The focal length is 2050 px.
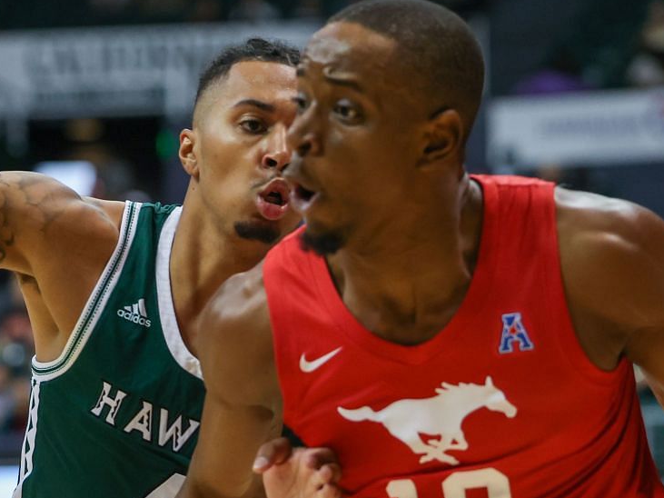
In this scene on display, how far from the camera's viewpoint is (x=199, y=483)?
354cm

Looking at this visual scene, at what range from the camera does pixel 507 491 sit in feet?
10.8

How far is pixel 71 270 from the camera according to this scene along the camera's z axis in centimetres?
398

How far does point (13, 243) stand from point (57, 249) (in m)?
0.10

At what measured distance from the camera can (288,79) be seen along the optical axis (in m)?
4.02

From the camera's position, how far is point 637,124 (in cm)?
1940

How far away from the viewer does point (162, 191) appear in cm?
2244

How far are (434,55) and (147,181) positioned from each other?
2065 cm

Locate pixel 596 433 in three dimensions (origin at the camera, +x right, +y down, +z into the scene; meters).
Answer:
(0.43, 0.30, 3.32)

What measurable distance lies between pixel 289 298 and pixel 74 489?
83 cm

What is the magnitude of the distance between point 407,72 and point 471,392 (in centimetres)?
52

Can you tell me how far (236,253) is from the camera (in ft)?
13.2

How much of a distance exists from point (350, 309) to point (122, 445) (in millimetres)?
804

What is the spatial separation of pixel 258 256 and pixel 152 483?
49 centimetres

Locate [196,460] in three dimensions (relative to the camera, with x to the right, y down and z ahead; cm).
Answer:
(-23, 36, 354)

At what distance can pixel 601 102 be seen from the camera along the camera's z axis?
769 inches

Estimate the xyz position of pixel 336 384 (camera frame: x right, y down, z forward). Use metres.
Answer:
(0.01, 0.22, 3.32)

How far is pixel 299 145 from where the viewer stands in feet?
10.5
